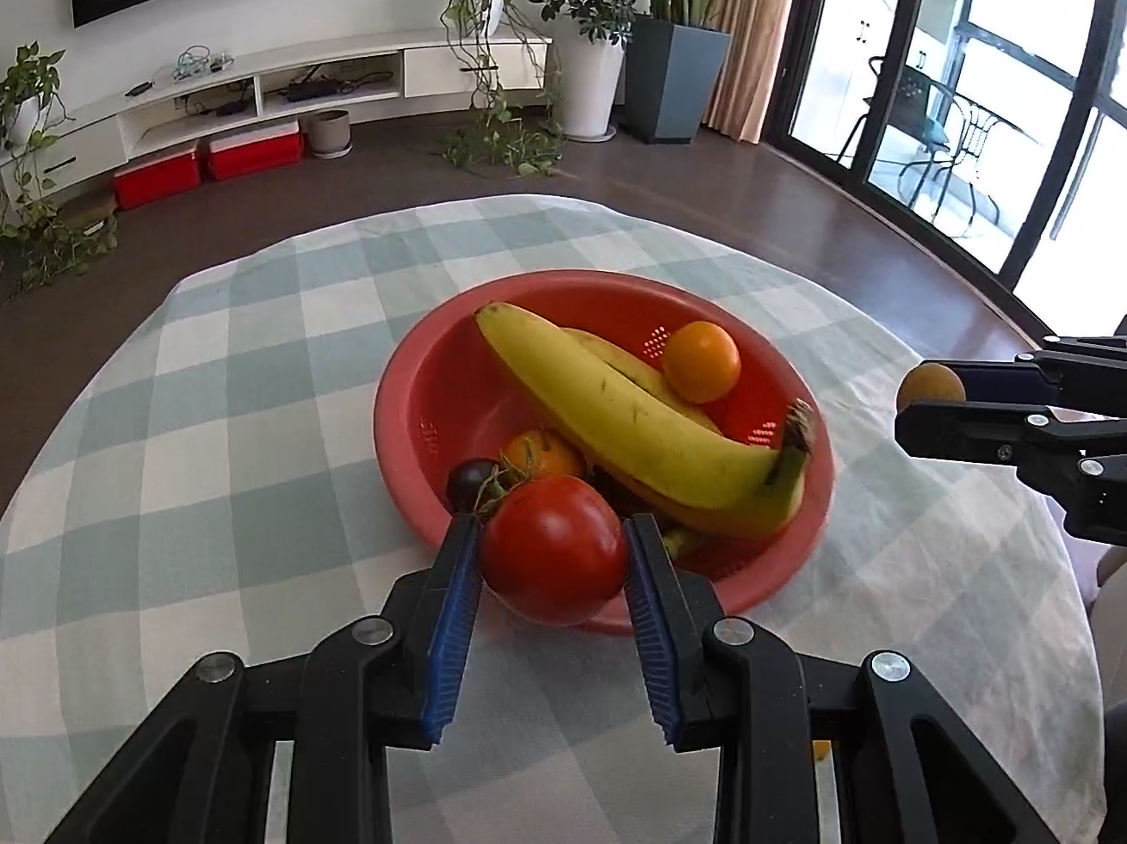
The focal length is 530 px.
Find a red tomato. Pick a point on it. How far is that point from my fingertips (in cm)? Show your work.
Where the fingertips would meet: at (550, 537), depth ≈ 13.1 cm
Red tomato: at (555, 548), depth ≈ 10.6 cm
Forward = object depth - fingertip depth = 10.6 - 13.1 = -2.5 cm
Right of the fingertips ≈ 0.1 cm
Down from the fingertips ≈ -0.4 cm
Distance = √(forward² + right² + down²) = √((-2.5)² + 0.1² + (-0.4)²) = 2.5 cm
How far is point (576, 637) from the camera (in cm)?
21.3
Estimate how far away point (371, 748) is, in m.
0.057
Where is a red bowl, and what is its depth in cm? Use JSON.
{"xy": [405, 395], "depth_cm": 22.9}
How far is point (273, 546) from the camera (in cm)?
22.4
